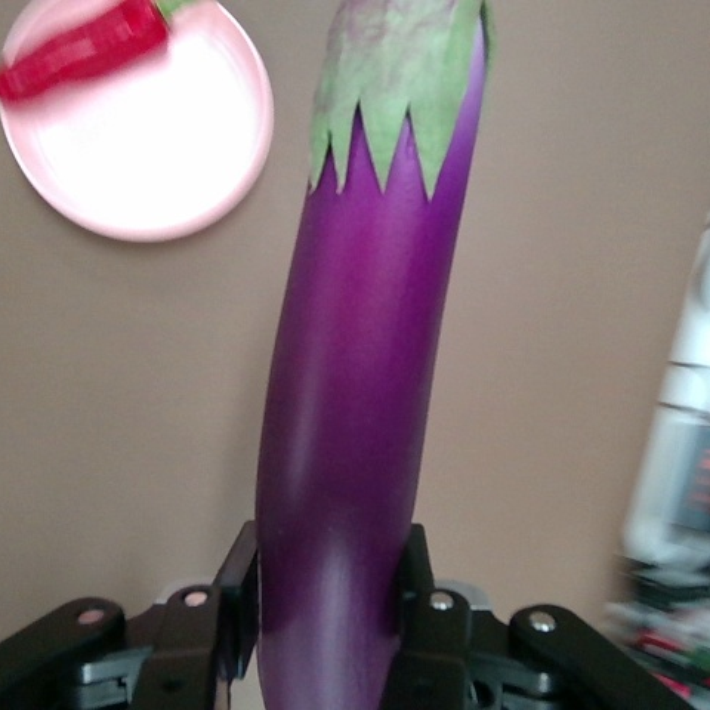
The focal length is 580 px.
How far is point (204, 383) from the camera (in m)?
0.475
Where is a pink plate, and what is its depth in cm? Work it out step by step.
Position in the image: (151, 170)
Opposite edges: (43, 196), (268, 79)
Span in the image = √((268 - 43)² + (196 - 79)²) = 254 px
True span ≈ 19.3 cm
Depth = focal length × true span / span in the image = 580 × 19.3 / 254 = 44.1 cm
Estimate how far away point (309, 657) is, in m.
0.131
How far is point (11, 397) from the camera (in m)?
0.455
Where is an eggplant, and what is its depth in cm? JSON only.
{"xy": [348, 383], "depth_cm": 11.8}
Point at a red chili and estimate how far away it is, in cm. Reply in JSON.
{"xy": [77, 56], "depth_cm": 41.6}
